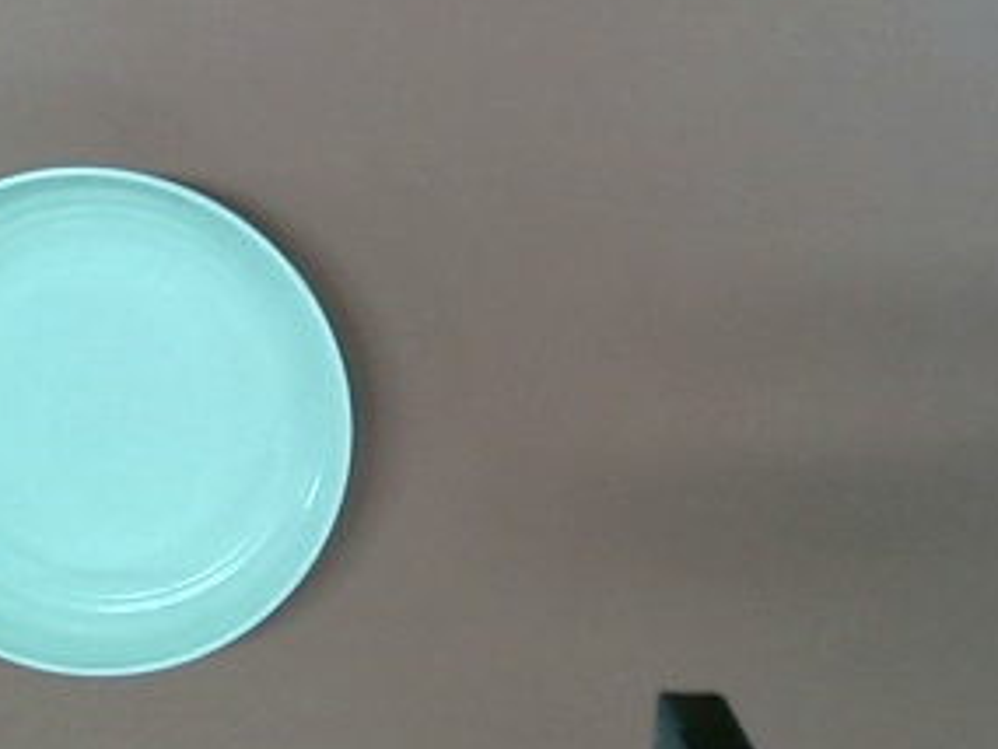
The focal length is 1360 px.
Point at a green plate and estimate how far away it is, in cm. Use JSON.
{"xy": [92, 425], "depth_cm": 53.2}
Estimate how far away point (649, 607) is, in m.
0.541
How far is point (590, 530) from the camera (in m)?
0.537
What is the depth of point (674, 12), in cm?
51.0
